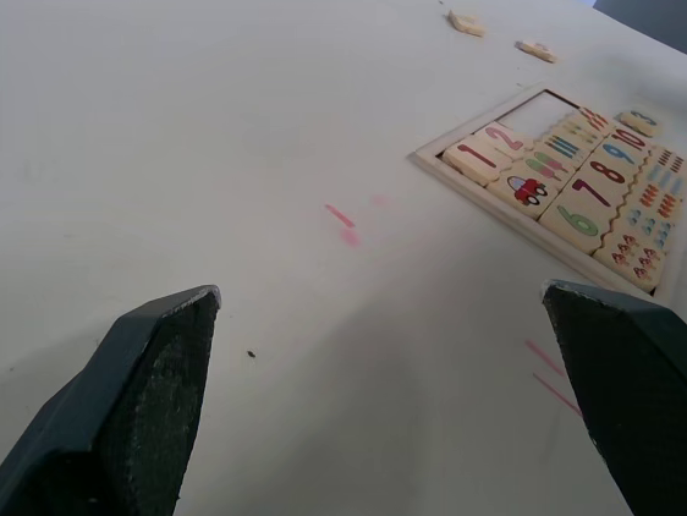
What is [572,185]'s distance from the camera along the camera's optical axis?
25.3 cm

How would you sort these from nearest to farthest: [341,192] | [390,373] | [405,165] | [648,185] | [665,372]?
1. [665,372]
2. [390,373]
3. [341,192]
4. [405,165]
5. [648,185]

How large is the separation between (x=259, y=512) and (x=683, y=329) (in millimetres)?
86

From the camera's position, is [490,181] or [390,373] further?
[490,181]

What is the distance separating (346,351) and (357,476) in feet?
0.115

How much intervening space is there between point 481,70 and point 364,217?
22.7 centimetres

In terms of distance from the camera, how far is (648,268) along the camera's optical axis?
21.9 centimetres

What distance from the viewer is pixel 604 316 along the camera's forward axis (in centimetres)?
8.3

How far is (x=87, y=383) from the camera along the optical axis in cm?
6.1

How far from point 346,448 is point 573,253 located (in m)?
0.143

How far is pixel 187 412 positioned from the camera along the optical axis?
0.083m

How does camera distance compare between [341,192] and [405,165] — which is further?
[405,165]

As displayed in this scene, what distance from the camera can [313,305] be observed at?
0.148 meters

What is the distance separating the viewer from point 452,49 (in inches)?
14.49

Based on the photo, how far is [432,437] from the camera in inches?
5.08

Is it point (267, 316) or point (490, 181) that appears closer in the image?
point (267, 316)

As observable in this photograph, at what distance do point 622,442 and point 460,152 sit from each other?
18.3 cm

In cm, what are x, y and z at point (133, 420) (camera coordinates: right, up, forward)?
(-2.7, -2.1, 6.2)

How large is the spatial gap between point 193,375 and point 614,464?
0.073 metres

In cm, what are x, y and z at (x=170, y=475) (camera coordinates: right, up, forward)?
(-2.7, -3.3, 7.4)

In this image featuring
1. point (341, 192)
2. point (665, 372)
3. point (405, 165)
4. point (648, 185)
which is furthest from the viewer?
point (648, 185)

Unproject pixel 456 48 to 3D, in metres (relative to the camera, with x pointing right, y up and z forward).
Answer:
(0.088, 0.164, 0.374)

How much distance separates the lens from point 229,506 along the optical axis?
100mm
